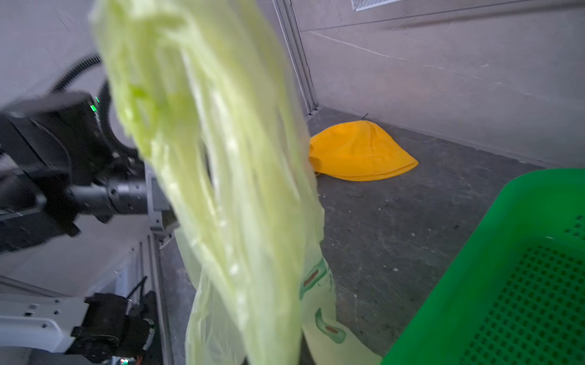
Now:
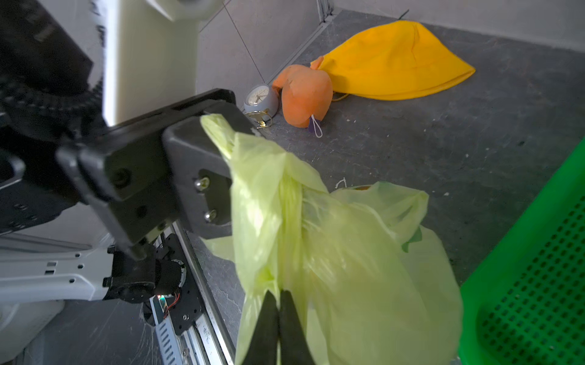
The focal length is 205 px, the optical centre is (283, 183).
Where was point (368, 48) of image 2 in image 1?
[338, 138]
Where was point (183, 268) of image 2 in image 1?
[152, 329]
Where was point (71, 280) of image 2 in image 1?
[44, 325]
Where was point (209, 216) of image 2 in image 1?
moved
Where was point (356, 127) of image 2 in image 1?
[325, 202]
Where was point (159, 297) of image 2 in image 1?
[122, 361]
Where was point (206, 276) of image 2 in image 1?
[172, 340]
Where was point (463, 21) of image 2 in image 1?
[410, 124]
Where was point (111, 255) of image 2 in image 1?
[86, 305]
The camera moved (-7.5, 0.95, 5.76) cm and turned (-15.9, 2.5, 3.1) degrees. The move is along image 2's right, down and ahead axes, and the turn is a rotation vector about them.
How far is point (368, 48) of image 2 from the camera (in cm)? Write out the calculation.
In image 1: (338, 138)
Lens distortion: small, but non-square pixels can throw off triangulation
Depth by eye ≈ 47.1 cm
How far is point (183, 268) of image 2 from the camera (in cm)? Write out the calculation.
In image 1: (152, 329)
Lens distortion: small, but non-square pixels can throw off triangulation
Depth by eye ≈ 43.1 cm
